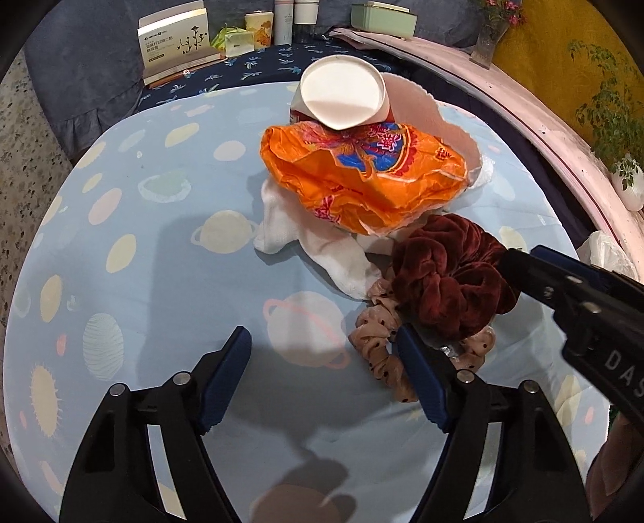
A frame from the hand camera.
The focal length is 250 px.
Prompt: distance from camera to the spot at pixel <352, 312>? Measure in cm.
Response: ~13.1 cm

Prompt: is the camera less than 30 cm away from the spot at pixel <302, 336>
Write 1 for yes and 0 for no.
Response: 1

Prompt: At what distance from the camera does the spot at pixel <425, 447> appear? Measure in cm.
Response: ~9.3 cm

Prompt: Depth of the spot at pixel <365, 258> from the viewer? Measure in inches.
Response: ~5.1 in

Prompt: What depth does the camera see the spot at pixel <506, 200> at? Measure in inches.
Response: ~7.6 in

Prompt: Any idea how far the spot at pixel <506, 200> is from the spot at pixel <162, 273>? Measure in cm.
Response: ~30.0 cm

